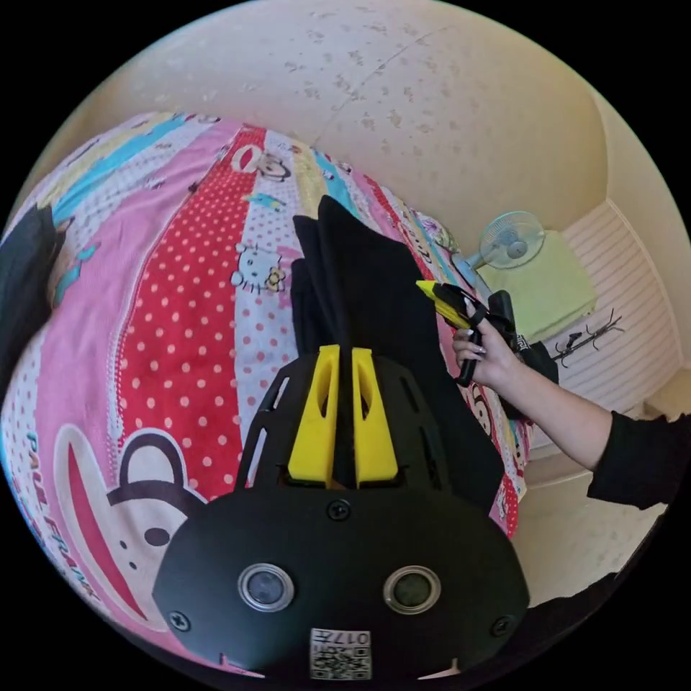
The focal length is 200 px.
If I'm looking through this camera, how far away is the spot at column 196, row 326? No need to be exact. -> about 14 centimeters
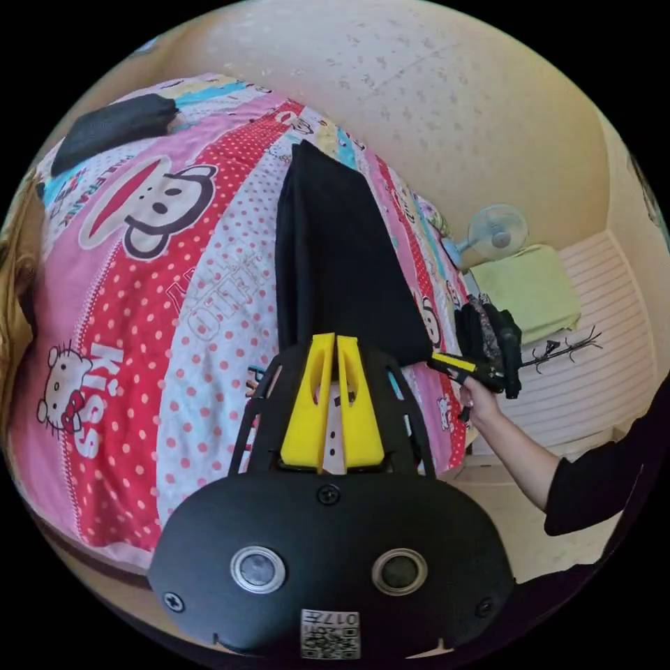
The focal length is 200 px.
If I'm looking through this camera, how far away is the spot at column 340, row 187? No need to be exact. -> about 32 centimeters
